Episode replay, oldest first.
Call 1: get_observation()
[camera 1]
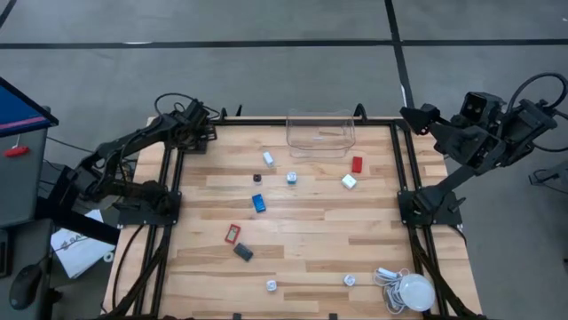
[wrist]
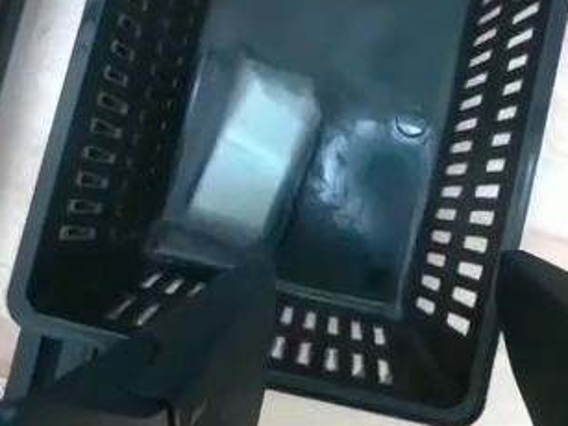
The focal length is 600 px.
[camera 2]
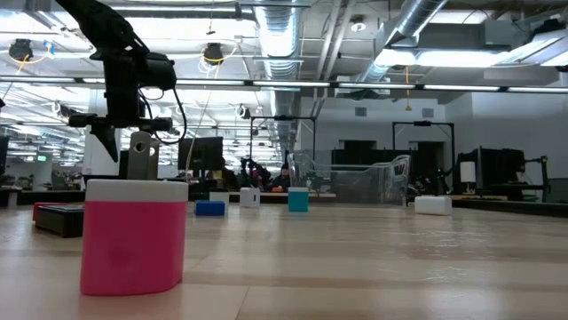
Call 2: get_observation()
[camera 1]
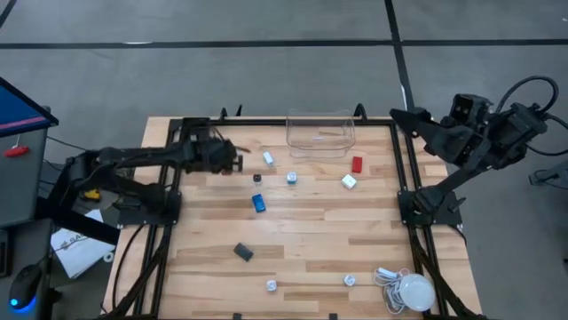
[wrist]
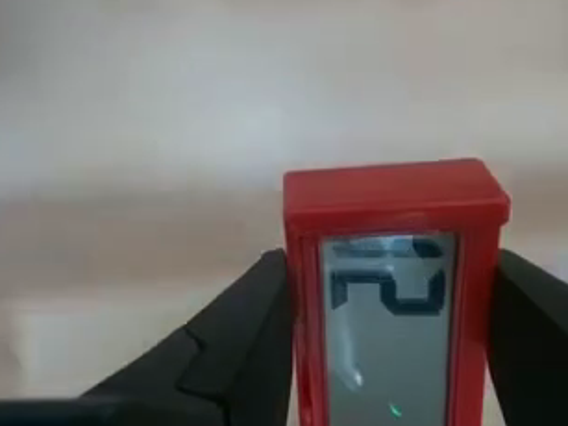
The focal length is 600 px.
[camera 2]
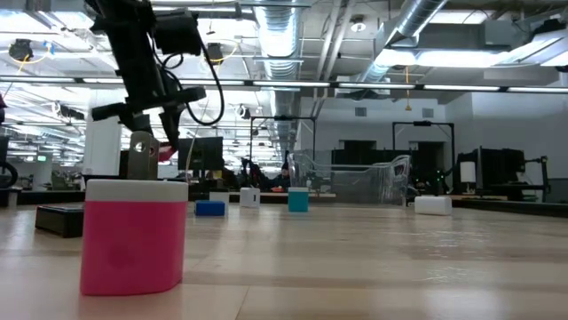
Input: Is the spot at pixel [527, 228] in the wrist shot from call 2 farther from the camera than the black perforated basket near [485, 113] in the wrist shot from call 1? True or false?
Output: true
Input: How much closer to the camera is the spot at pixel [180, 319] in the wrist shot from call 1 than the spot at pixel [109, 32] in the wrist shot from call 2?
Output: 5 inches
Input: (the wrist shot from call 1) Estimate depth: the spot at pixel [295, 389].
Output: approx. 5 inches
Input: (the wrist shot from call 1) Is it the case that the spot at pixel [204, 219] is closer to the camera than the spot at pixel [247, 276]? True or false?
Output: false
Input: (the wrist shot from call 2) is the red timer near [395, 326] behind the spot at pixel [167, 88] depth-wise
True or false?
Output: false
